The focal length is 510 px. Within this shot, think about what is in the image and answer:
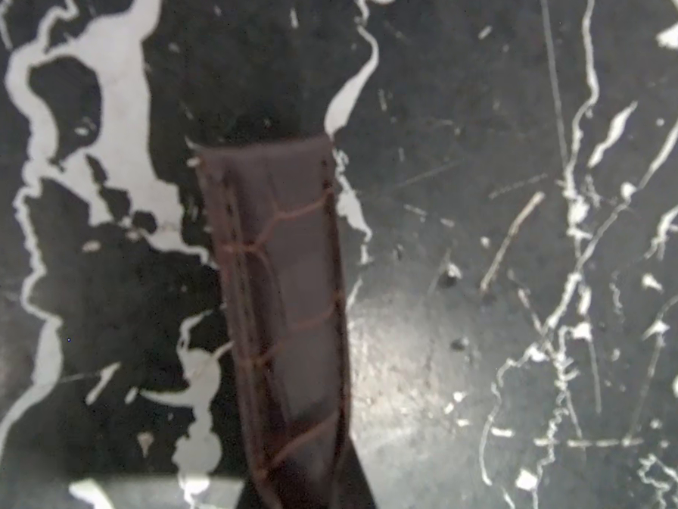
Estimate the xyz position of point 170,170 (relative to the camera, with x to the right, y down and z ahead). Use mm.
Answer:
(-26, -12, 76)

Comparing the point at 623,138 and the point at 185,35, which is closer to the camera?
the point at 185,35

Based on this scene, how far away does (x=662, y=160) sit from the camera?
96mm

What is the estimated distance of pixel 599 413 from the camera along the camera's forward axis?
0.116m

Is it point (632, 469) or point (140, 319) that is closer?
point (140, 319)

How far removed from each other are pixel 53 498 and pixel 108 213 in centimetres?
5.1

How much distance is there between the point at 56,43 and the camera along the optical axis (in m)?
0.065

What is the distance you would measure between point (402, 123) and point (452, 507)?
0.078 metres

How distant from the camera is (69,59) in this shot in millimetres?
66

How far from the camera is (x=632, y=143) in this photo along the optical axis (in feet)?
0.304

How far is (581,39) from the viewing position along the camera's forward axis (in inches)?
3.26

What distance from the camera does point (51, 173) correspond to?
0.072 meters

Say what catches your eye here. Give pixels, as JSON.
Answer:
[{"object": "brown leather strap", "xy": [278, 296]}]

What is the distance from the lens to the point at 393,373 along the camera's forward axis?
0.329ft

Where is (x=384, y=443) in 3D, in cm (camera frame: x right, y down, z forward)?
(0.8, 3.3, 10.6)

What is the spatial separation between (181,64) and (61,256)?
33mm

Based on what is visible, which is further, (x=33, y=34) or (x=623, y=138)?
(x=623, y=138)
